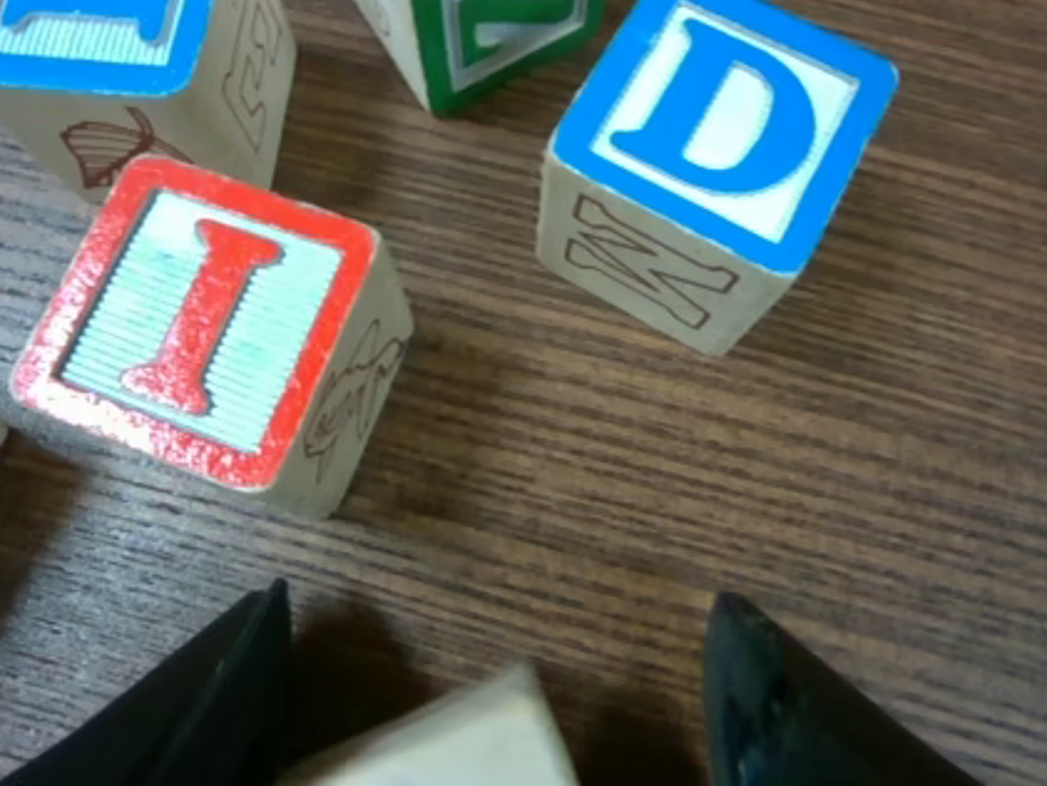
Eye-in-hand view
[request] In a mirrored, selfie-style preview of this shot, which way from the blue-printed cube located at (722, 118) is the small wooden red-I cube located at (215, 351): right or left?
[reply] Right
[request] If the blue-printed cube located at (722, 118) shifted slightly right in the frame, would the horizontal distance between the blue-printed cube located at (722, 118) and the small wooden red-I cube located at (215, 351) shrink?
[reply] No
